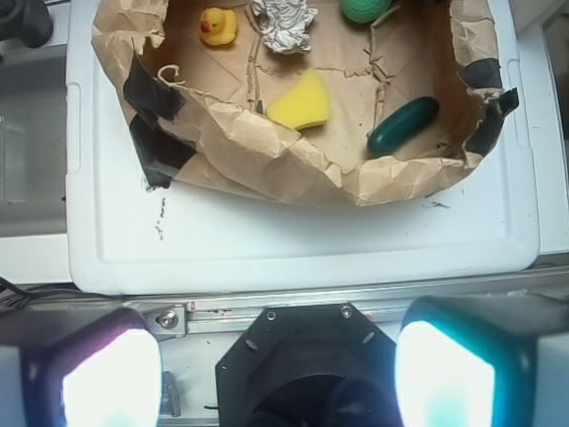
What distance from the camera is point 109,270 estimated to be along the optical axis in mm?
264

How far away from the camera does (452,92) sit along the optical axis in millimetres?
273

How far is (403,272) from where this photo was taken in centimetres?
27.2

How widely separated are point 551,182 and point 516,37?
0.136m

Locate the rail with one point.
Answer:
(363, 302)

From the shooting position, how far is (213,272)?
266 millimetres

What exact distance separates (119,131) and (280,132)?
0.169 metres

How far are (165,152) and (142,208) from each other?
0.065 metres

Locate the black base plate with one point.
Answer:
(303, 368)

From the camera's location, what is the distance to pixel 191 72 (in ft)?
0.920

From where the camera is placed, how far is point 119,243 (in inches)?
10.49

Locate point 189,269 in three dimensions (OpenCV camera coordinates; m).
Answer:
(-0.077, 0.045, 0.266)

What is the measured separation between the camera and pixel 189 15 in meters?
0.282

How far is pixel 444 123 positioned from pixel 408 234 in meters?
0.098

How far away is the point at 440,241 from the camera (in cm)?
27.6

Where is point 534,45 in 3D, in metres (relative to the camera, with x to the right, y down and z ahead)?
(0.234, -0.156, 0.291)

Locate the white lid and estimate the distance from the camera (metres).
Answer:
[303,236], 0.271 metres
